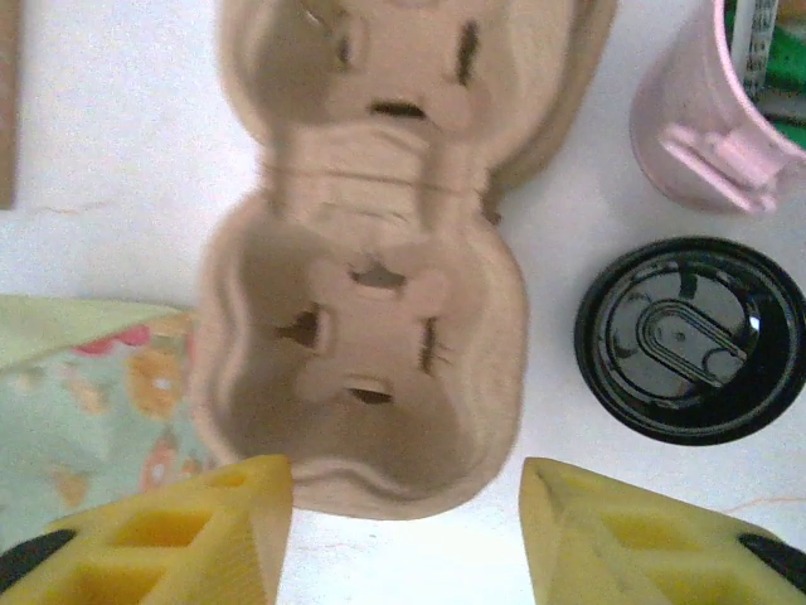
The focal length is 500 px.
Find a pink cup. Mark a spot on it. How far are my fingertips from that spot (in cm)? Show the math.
Where the fingertips would meet: at (407, 479), depth ≈ 9.4 cm
Pink cup: at (707, 148), depth ≈ 16.4 cm
Ahead = object depth − fingertip depth = 16.4 − 9.4 = 7.0 cm
Right of the fingertips ≈ 10.1 cm
Down from the fingertips ≈ -8.5 cm
Distance = √(ahead² + right² + down²) = √(7.0² + 10.1² + (-8.5)²) = 14.9 cm
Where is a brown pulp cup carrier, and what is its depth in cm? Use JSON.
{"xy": [362, 340], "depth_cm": 19.8}
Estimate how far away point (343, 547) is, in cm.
30.4
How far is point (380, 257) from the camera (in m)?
0.181
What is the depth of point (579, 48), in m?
0.167
